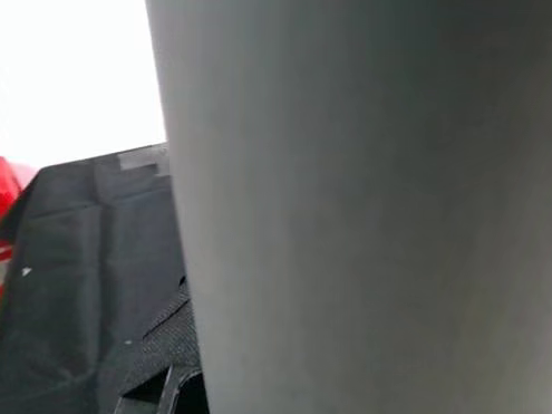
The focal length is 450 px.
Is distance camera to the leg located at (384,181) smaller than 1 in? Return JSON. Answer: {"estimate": false}
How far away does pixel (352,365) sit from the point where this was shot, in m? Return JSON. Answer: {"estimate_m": 0.052}
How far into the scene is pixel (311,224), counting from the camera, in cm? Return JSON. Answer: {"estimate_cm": 4.5}
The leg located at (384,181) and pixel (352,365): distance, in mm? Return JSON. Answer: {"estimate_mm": 23}
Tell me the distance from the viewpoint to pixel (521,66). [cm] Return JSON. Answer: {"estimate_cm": 3.6}
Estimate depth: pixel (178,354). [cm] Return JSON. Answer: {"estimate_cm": 6.9}
